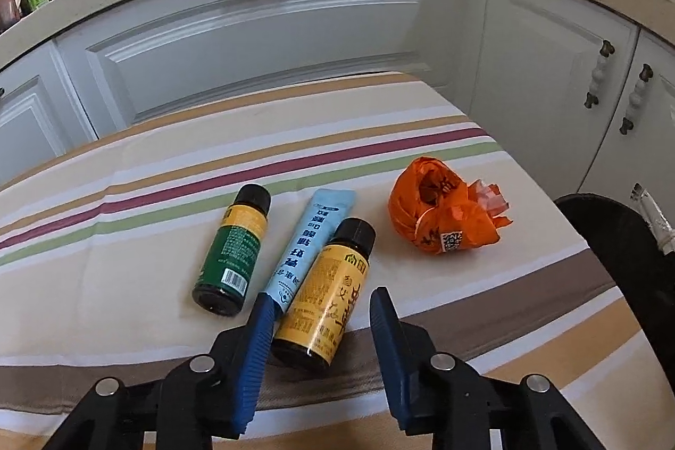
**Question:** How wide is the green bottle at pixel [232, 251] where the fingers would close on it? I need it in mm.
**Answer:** 22 mm.

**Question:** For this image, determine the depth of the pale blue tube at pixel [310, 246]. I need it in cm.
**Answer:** 15 cm.

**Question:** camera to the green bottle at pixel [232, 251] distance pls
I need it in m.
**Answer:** 0.14 m.

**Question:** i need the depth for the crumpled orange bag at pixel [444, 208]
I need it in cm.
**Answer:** 14 cm.

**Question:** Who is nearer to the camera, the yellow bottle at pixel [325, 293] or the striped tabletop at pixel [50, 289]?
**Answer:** The yellow bottle.

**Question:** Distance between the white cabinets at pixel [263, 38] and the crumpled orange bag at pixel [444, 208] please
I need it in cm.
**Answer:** 52 cm.

